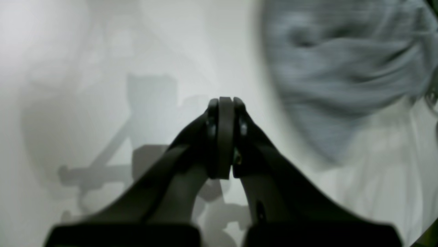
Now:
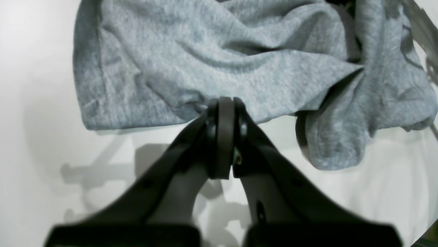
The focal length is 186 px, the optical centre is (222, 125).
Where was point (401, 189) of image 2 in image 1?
[395, 186]
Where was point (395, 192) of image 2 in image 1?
[390, 188]
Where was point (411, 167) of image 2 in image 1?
[405, 163]
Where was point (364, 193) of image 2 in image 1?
[360, 191]
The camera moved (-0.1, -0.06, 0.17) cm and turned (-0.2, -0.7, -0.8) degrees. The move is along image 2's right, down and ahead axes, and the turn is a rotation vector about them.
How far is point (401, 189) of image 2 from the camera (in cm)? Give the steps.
Match in image 1: (395, 186)
Lens distortion: small
With the camera's turn undone = (395, 186) rotated by (0.2, 0.7, 0.8) degrees = (398, 188)
Disparity in x = 398 - 401 = -3 px, too small to triangulate
Estimated depth ≈ 22.0 cm
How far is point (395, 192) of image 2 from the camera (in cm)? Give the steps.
Match in image 1: (390, 188)
Lens distortion: small
With the camera's turn undone = (390, 188) rotated by (0.2, 0.7, 0.8) degrees = (393, 190)
Disparity in x = 393 - 395 = -2 px, too small to triangulate
Estimated depth ≈ 21.8 cm
